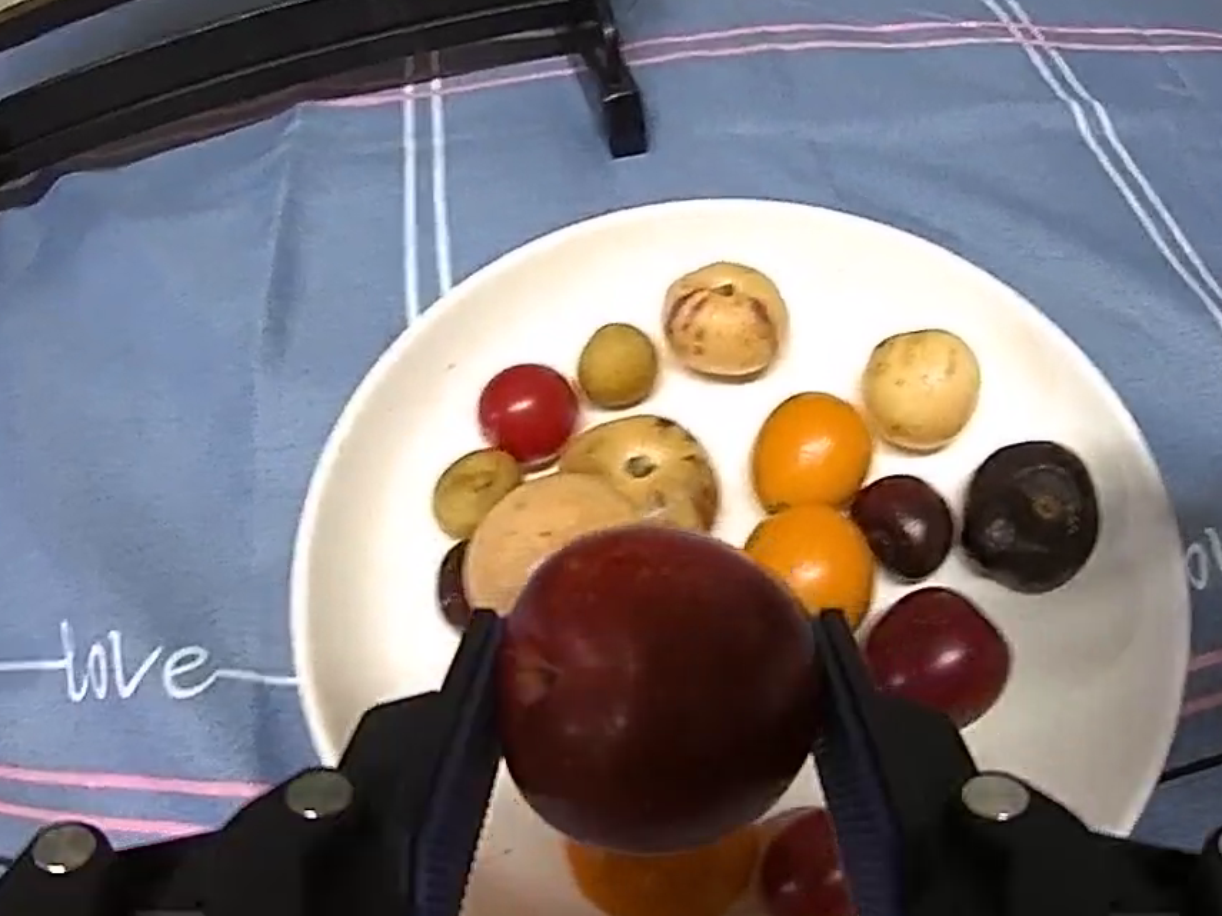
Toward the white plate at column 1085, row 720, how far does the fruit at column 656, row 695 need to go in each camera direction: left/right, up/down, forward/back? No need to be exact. 12 cm right / 6 cm down / 12 cm forward
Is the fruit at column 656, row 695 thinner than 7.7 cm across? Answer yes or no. Yes
